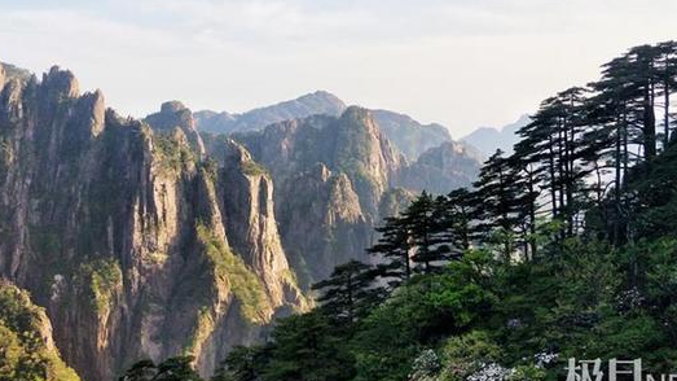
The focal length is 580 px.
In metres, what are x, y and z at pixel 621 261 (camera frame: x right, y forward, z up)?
(13.24, 27.05, -3.29)

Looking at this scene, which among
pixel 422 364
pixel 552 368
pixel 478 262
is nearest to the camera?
pixel 552 368

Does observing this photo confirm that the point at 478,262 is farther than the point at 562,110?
No

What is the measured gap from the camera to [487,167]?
41.5 m

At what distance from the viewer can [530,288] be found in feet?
96.1

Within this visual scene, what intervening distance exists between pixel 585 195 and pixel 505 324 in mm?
13737

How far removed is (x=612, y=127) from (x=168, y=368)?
46913mm

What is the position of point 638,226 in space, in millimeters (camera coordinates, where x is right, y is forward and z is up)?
(15675, 30215, -1858)

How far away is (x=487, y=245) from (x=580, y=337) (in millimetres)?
15273

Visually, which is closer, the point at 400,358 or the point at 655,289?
the point at 655,289

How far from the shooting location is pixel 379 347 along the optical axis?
1149 inches

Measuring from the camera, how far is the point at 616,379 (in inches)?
754

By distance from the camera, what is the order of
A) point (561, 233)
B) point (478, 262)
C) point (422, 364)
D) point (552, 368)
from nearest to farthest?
point (552, 368), point (422, 364), point (478, 262), point (561, 233)

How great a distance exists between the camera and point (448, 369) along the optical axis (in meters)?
22.3

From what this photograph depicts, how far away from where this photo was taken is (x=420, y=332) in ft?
94.4

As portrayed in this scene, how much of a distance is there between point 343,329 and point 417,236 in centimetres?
867

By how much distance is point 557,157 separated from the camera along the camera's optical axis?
42281 mm

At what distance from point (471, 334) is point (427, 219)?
52.0ft

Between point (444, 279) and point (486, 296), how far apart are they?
286 cm

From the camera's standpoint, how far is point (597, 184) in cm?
3842

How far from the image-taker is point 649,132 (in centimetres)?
3812

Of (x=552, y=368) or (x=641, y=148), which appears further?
(x=641, y=148)

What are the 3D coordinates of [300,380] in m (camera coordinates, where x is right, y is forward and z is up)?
(-1.99, 30.82, -10.08)
